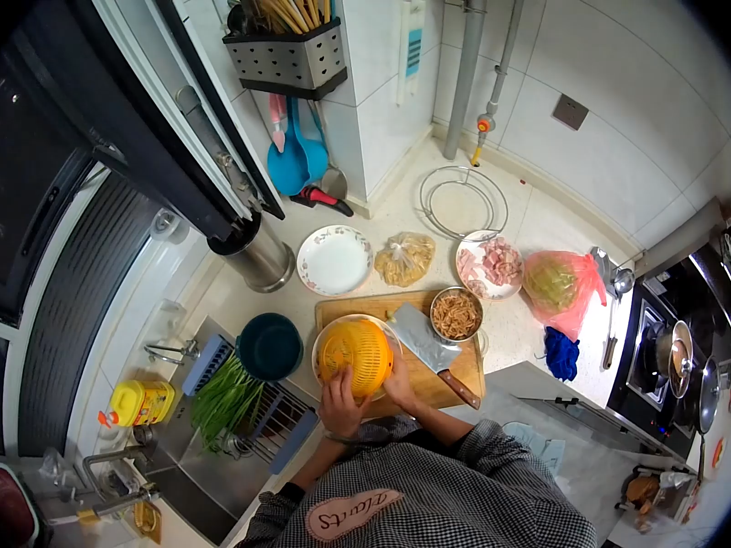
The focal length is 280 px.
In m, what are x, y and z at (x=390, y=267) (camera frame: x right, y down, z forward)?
(0.064, -0.018, 0.710)

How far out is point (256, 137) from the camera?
665 millimetres

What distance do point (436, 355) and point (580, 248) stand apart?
0.62 meters

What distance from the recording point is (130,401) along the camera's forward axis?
18.19 inches

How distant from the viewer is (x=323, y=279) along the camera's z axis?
0.72 meters

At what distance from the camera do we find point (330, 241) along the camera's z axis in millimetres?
754

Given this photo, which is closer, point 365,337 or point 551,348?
point 365,337

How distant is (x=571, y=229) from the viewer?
0.76 metres

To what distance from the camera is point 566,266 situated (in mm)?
556

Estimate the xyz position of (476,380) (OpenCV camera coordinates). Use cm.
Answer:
(26.4, 25.0, 59.7)

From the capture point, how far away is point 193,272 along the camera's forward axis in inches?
27.18

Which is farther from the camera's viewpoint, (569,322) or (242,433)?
(242,433)

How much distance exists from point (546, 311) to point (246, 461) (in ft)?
3.43

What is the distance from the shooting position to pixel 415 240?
726 millimetres

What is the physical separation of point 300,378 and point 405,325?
0.29 m

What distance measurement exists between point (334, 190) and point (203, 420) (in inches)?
40.80

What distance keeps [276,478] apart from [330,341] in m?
0.41

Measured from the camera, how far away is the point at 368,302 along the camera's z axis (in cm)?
68.7

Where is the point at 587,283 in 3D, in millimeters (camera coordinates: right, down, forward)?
(544, 15, 530)

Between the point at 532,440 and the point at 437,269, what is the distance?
1310 millimetres
